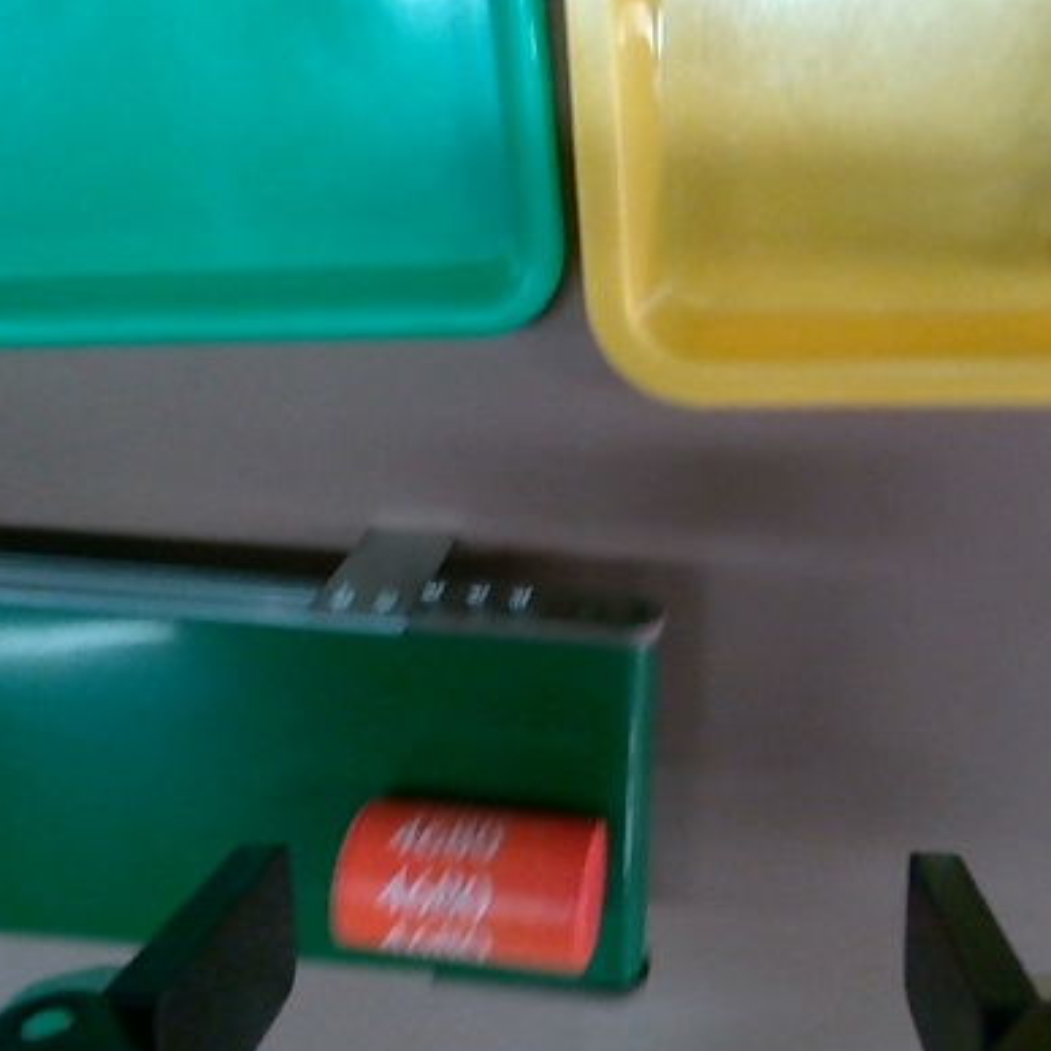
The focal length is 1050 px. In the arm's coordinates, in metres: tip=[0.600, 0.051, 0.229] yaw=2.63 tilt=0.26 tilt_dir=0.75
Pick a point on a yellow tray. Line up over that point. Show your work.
Yellow tray: at (849, 52)
Going straight down, the gripper lands at: (692, 435)
Error right in the picture ≈ 0.050 m
Error up in the picture ≈ 0.127 m
Picture right, in the arm's axes = (cos(yaw), sin(yaw)) = (cos(2.63), sin(2.63)) = (-0.872, 0.490)
Picture up, in the arm's axes = (-sin(yaw), cos(yaw)) = (-0.490, -0.872)
Move = error right × picture right + error up × picture up = 0.050 × (-0.872, 0.490) + 0.127 × (-0.490, -0.872) = (-0.106, -0.086) m
Target = tip + move = (0.600, 0.051) + (-0.106, -0.086) = (0.494, -0.035) m
Distance to move = √((-0.106)² + (-0.086)²) = 0.136 m
Lined up before moving (within 0.02 m)? 0.136 ≥ 0.02, so no
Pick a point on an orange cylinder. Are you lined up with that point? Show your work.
Orange cylinder: at (451, 884)
Going straight down, the gripper lands at: (692, 435)
Error right in the picture ≈ -0.077 m
Error up in the picture ≈ -0.130 m
Picture right, in the arm's axes = (cos(yaw), sin(yaw)) = (cos(2.63), sin(2.63)) = (-0.872, 0.490)
Picture up, in the arm's axes = (-sin(yaw), cos(yaw)) = (-0.490, -0.872)
Move = error right × picture right + error up × picture up = -0.077 × (-0.872, 0.490) + (-0.130) × (-0.490, -0.872) = (0.131, 0.076) m
Target = tip + move = (0.600, 0.051) + (0.131, 0.076) = (0.731, 0.127) m
Distance to move = √(0.131² + 0.076²) = 0.151 m
Lined up (within 0.02 m)? 0.151 ≥ 0.02, so no
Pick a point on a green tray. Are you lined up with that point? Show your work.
Green tray: at (139, 88)
Going straight down, the gripper lands at: (692, 435)
Error right in the picture ≈ -0.182 m
Error up in the picture ≈ 0.120 m
Picture right, in the arm's axes = (cos(yaw), sin(yaw)) = (cos(2.63), sin(2.63)) = (-0.872, 0.490)
Picture up, in the arm's axes = (-sin(yaw), cos(yaw)) = (-0.490, -0.872)
Move = error right × picture right + error up × picture up = -0.182 × (-0.872, 0.490) + 0.120 × (-0.490, -0.872) = (0.100, -0.194) m
Target = tip + move = (0.600, 0.051) + (0.100, -0.194) = (0.700, -0.143) m
Distance to move = √(0.100² + (-0.194)²) = 0.218 m
Lined up (within 0.02 m)? 0.218 ≥ 0.02, so no
